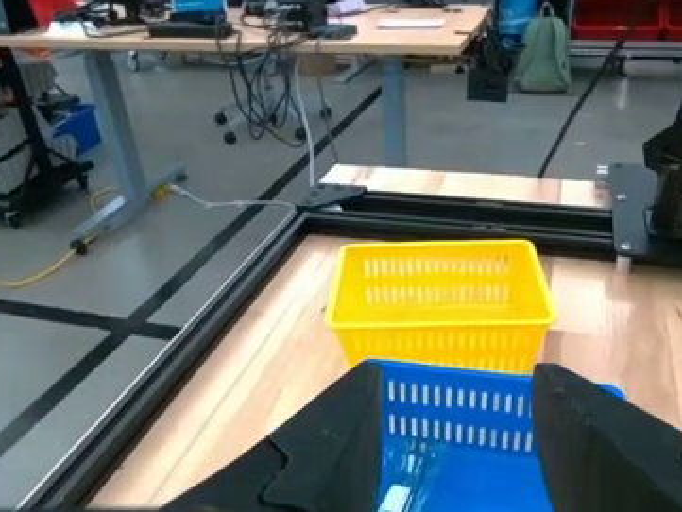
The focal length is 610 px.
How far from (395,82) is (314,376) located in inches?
72.11

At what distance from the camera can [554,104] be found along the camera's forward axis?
3687mm

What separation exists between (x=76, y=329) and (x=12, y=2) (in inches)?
44.57

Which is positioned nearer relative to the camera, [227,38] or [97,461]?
[97,461]

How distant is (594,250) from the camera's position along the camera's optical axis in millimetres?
545

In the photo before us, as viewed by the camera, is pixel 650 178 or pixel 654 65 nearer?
pixel 650 178

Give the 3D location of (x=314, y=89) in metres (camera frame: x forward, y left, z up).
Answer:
(4.230, 0.165, 1.115)

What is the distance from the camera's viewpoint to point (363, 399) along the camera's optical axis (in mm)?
89

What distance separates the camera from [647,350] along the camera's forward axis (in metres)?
0.43

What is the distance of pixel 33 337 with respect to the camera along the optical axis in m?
2.01

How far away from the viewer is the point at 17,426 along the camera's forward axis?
1.66m

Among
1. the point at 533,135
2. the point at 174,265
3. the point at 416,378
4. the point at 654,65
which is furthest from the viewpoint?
the point at 654,65

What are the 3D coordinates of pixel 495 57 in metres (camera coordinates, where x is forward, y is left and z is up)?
(1.998, -0.511, 0.650)

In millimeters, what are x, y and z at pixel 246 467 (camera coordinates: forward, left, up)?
(69, 11, -24)

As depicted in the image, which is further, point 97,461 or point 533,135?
point 533,135

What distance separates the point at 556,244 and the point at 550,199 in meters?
0.12

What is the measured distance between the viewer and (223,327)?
503 mm

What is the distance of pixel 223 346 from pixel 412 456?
0.19 m

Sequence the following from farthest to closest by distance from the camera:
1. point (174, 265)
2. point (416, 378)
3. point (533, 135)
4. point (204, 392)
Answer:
point (533, 135) > point (174, 265) > point (204, 392) > point (416, 378)

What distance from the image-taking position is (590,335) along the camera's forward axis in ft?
1.49

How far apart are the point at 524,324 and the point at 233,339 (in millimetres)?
233

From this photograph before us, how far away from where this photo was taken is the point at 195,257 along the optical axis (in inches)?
93.47

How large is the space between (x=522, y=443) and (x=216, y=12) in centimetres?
208.6
